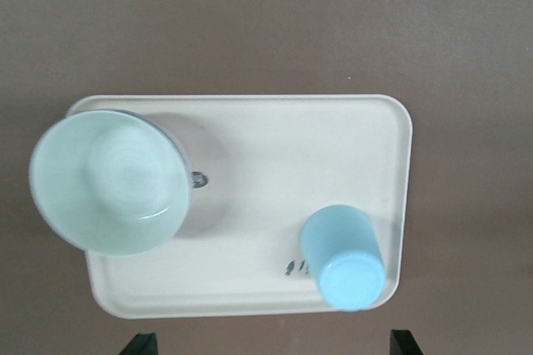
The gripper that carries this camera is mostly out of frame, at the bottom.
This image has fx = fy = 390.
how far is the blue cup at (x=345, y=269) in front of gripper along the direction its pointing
5.5 in.
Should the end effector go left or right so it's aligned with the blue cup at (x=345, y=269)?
Right.
